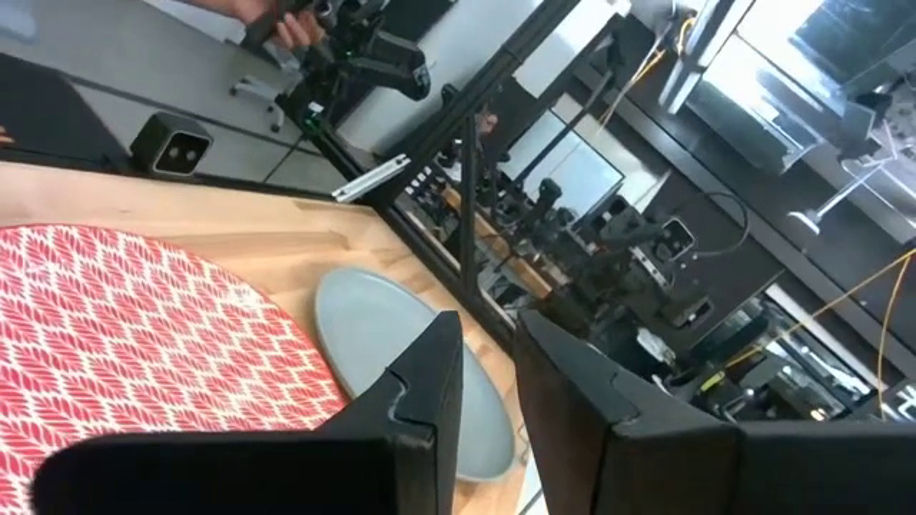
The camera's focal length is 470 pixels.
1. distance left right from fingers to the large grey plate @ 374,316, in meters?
0.099 meters left
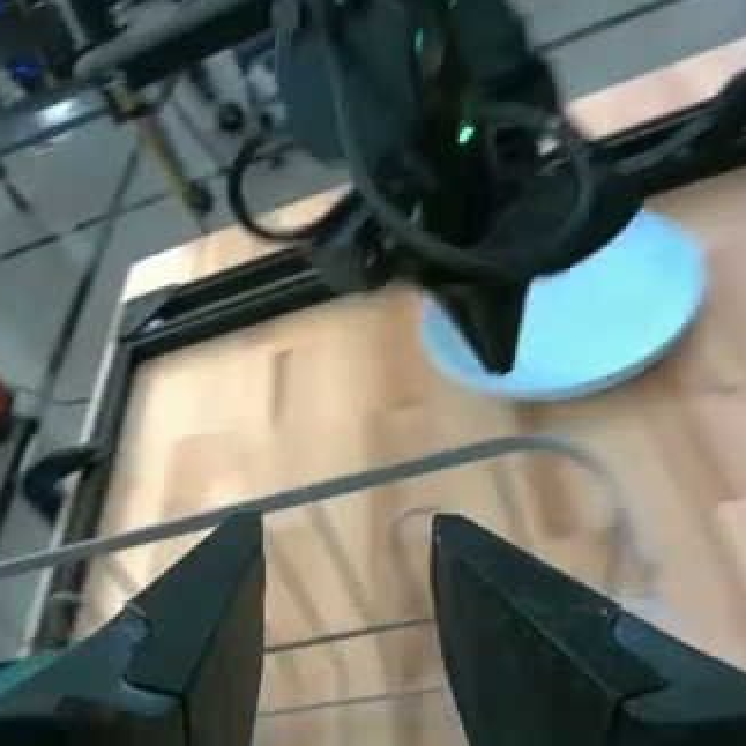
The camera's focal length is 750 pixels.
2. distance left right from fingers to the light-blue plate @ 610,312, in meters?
0.205 meters right
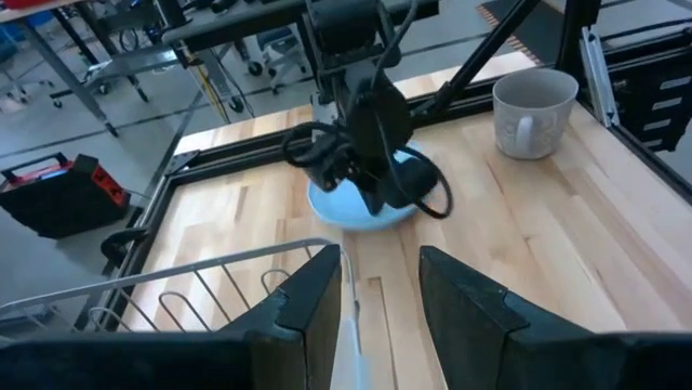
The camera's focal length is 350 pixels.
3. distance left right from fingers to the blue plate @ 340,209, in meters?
0.024 meters left
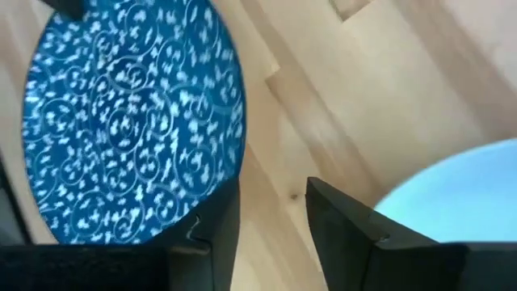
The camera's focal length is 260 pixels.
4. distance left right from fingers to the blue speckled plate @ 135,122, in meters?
0.096 meters left
